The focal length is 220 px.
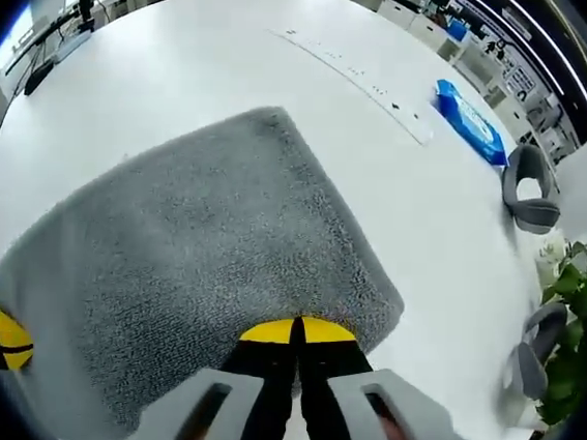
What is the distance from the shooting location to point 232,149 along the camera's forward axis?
0.15 metres

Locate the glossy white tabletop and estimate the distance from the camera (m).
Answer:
(206,63), 0.184 m

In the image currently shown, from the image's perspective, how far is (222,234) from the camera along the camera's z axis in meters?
0.12

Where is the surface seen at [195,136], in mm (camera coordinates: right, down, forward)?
(-75, -65, 148)

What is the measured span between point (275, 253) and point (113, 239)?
10.9 cm

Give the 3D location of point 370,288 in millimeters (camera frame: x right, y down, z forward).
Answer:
(50, 44, 132)

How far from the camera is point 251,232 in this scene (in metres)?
0.13

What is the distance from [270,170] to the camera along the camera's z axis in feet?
0.49

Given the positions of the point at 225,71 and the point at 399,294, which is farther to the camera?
the point at 225,71

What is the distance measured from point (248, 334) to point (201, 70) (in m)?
0.24

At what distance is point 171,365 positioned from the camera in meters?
0.09

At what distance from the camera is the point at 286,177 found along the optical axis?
149 millimetres

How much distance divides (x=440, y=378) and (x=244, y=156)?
25.2cm

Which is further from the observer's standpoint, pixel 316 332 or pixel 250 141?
pixel 250 141

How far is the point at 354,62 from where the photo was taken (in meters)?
0.24

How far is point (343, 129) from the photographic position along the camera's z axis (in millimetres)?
184

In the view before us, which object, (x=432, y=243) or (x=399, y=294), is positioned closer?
(x=399, y=294)

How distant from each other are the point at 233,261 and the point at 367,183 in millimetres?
117
